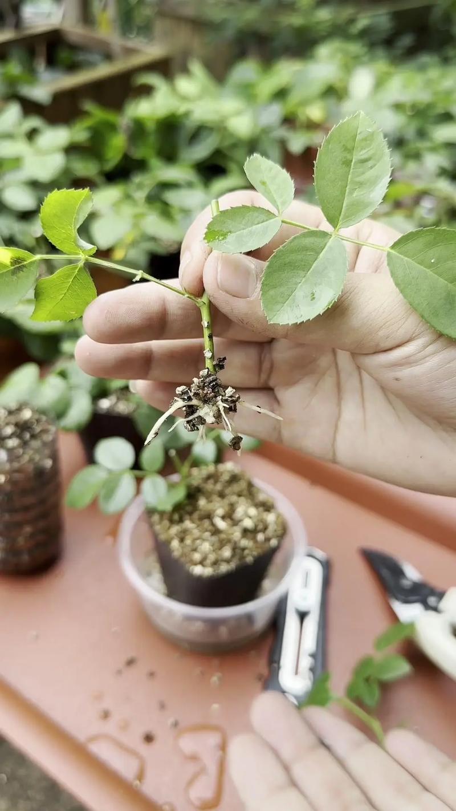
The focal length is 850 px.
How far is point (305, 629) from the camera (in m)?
0.484
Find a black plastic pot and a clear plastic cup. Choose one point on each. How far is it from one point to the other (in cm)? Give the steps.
Black plastic pot: at (215, 584), depth ≈ 44.3 cm
Clear plastic cup: at (207, 619), depth ≈ 45.6 cm
Gap across the image ≈ 2.1 cm
Depth gap = 45.6 - 44.3 = 1.3 cm
Straight-line distance = √(gap across the image² + depth gap²) = √(2.1² + 1.3²) = 2.5 cm
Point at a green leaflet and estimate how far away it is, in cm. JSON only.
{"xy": [351, 171], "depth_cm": 29.9}
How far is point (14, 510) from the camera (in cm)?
47.2
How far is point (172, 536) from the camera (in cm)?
45.8
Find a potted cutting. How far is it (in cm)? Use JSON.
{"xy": [190, 514], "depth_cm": 47.3}
